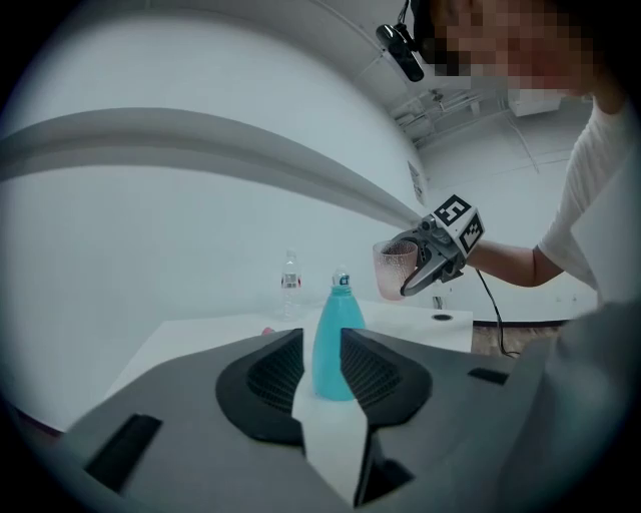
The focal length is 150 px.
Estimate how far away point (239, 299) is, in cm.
54.0
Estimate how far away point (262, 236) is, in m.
0.62
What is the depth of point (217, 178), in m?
0.51
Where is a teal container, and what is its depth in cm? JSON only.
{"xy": [342, 313], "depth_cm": 17.2}
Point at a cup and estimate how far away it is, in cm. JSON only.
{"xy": [395, 259], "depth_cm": 22.0}
